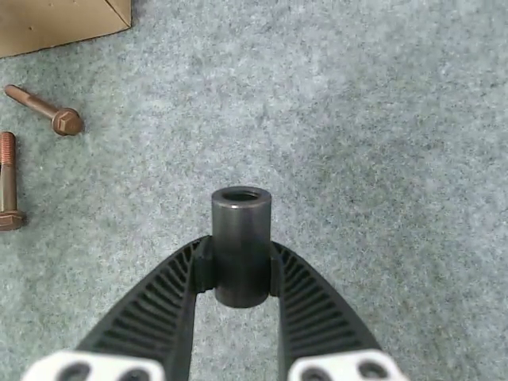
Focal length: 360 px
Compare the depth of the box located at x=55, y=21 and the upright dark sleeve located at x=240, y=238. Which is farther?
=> the box
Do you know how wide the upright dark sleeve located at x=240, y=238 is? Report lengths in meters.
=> 0.019 meters
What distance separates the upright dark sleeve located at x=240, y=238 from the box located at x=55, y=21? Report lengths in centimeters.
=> 23.7 centimeters
